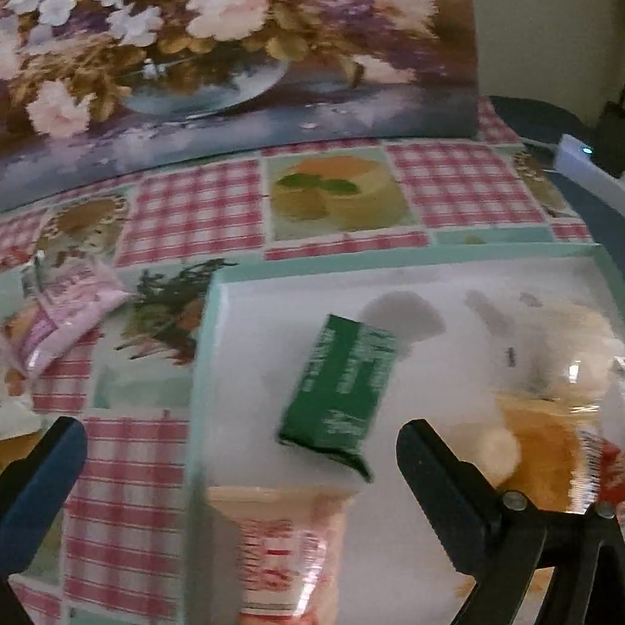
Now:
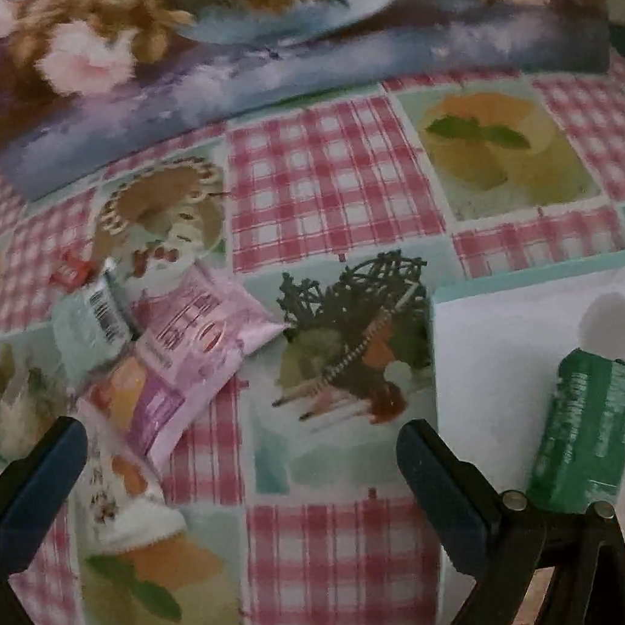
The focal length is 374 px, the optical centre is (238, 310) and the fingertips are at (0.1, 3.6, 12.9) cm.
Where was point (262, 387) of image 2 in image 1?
[111, 338]
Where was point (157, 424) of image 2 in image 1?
[36, 339]
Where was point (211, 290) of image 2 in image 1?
[92, 268]
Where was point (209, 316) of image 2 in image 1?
[84, 280]
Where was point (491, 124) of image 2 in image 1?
[331, 178]
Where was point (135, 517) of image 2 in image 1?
[10, 416]
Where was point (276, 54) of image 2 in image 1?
[184, 124]
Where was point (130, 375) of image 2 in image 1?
[28, 310]
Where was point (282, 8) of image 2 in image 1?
[192, 91]
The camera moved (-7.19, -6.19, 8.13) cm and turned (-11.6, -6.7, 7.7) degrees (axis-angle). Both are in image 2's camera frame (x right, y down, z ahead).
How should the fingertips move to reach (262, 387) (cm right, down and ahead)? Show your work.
Match in image 1: (111, 338)
Lens distortion: small
Corrected for the turn = (111, 338) rotated by (11.6, 6.7, -7.7) degrees = (158, 276)
Shift in y = 276 - 387 = -111 px
Pixels from centre = 276 - 310 = -34 px
Depth = (focal length * move down - pixels from centre * move ahead) / shift = (374 * (-6.19) - (-34) * 8.13) / (-111) = (-2315.06 - (-276.42)) / (-111) = -2038.64 / (-111) = 18.4 cm
Right of the camera = (x - centre x) * depth / focal length = (262 - 238) * 18.4 / 374 = 1.2 cm
Down from the camera = (y - centre y) * depth / focal length = (387 - 310) * 18.4 / 374 = 3.8 cm
From the fingertips = (right, down, depth) - fingertips = (1.2, 3.8, 18.4) - (0.1, 3.6, 12.9) = (1.1, 0.2, 5.5) cm
Is that point where the fingertips would close? no
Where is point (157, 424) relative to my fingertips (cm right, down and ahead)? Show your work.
Match in image 1: (36, 339)
Lens distortion: large, but it mostly cancels out here
Corrected for the turn = (36, 339) rotated by (11.6, 6.7, -7.7) degrees = (90, 286)
Shift in y = 286 - 424 = -138 px
Pixels from centre = 286 - 310 = -24 px
Depth = (focal length * move down - pixels from centre * move ahead) / shift = (374 * (-6.19) - (-24) * 8.13) / (-138) = (-2315.06 - (-195.12)) / (-138) = -2119.94 / (-138) = 15.4 cm
Right of the camera: about -3.5 cm
Down from the camera: about 5.0 cm
From the fingertips = (right, down, depth) - fingertips = (-3.5, 5.0, 15.4) - (0.1, 3.6, 12.9) = (-3.6, 1.4, 2.5) cm
Is that point where the fingertips would close? no
